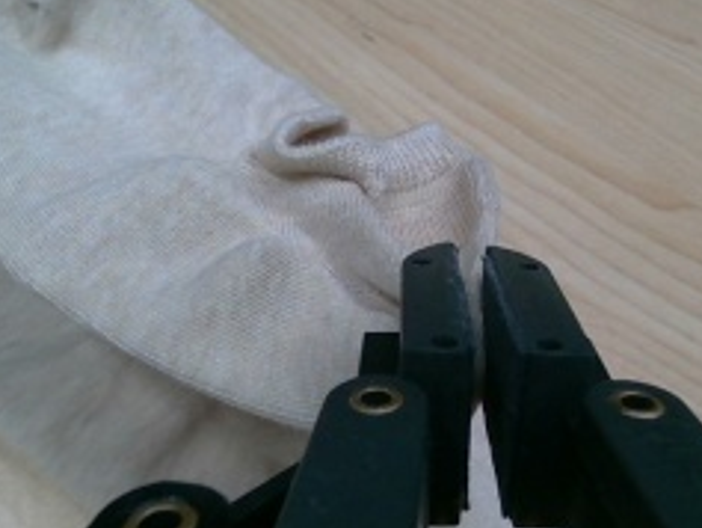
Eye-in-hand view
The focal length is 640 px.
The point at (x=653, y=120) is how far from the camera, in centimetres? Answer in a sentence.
From the lens, the point at (x=653, y=120) is about 23.5 centimetres away.
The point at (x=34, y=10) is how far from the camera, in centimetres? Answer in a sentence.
From the lens, the point at (x=34, y=10) is about 15.9 centimetres away.
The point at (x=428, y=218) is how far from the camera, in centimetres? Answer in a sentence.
From the lens, the point at (x=428, y=218) is about 12.9 centimetres away.
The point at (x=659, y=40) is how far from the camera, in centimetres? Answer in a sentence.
From the lens, the point at (x=659, y=40) is about 26.8 centimetres away.
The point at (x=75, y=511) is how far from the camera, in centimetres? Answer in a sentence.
From the lens, the point at (x=75, y=511) is about 14.0 centimetres away.
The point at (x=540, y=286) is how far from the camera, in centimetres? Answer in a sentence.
From the lens, the point at (x=540, y=286) is about 9.0 centimetres away.
